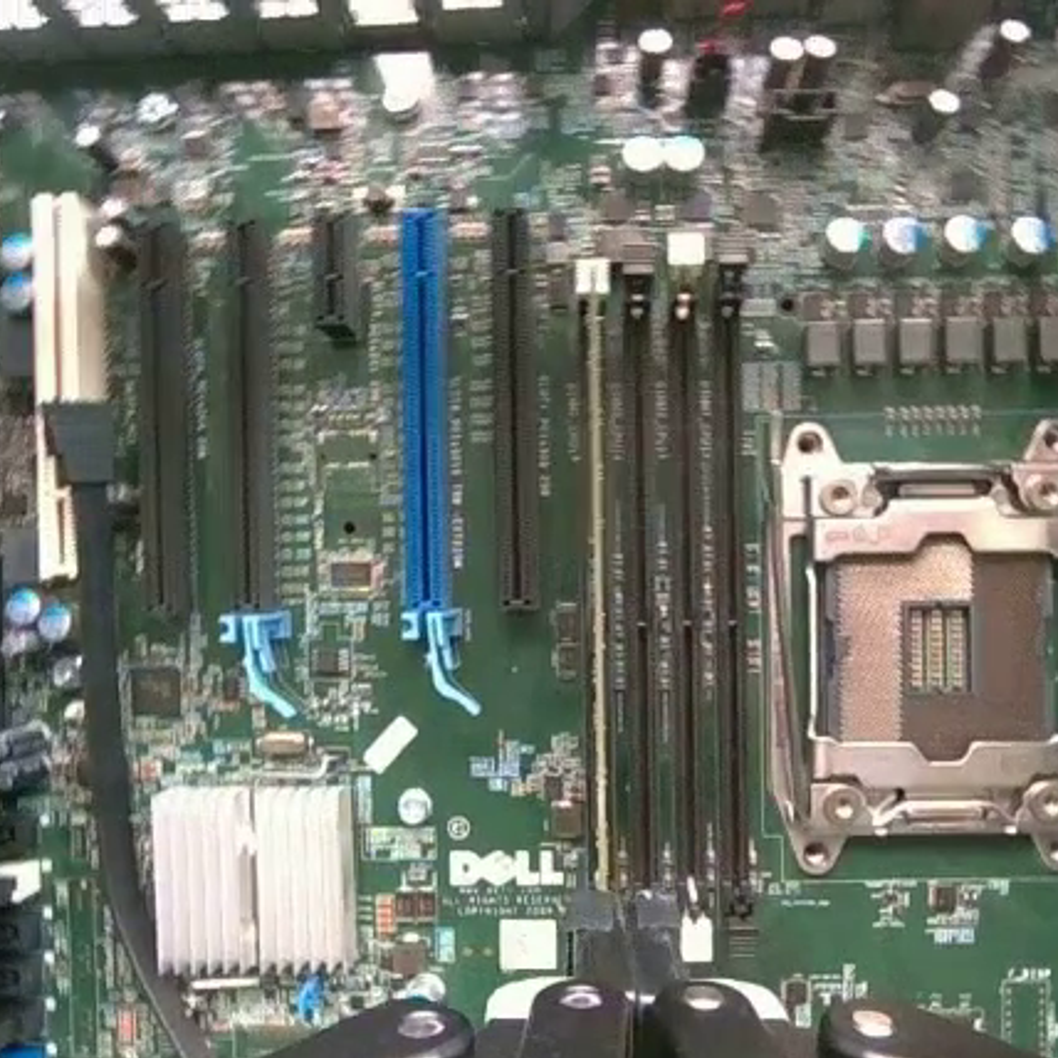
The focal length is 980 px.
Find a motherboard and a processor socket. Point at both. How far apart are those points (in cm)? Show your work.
Motherboard: at (616, 507), depth ≈ 22.4 cm
Processor socket: at (935, 592), depth ≈ 22.1 cm
Gap across the image ≈ 7.5 cm
Depth gap = 22.4 - 22.1 = 0.3 cm
Distance = √(gap across the image² + depth gap²) = √(7.5² + 0.3²) = 7.5 cm
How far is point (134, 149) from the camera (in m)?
0.229
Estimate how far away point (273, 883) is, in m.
0.222
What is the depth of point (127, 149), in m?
0.229
